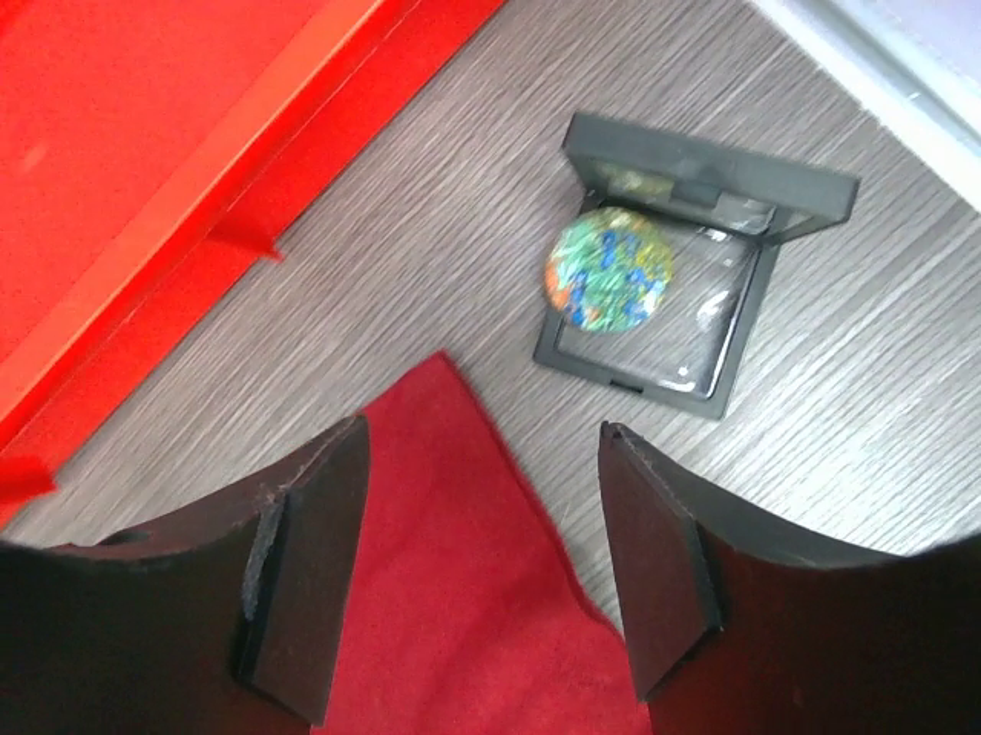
> Give the along-axis distance from the fingertip plane to the black holder @ (x=690, y=182). (in cm) Digits only.
4.5
> Checking alignment with the black holder @ (x=690, y=182): does the arm go left or right?
right
